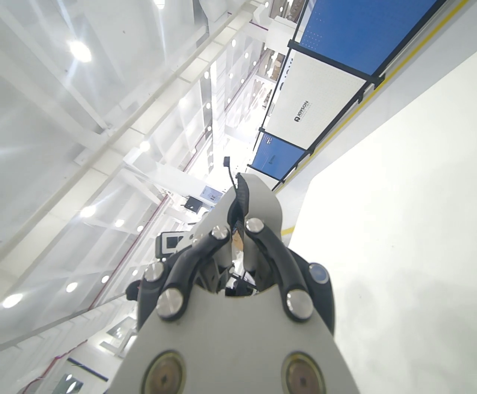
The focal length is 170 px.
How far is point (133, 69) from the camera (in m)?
3.019
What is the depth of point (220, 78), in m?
4.872
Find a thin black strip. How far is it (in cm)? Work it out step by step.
Location: (293, 45)
Edges: (288, 43), (378, 81)
Size in the image = sqrt((378 - 288)^2 + (81 - 43)^2) = 98 px
Physical size: about 103.4 cm
Distance from the camera = focal length * physical size / size in the image = 170 * 103.4 / 98 = 179.4 cm
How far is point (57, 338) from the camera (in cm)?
329.2
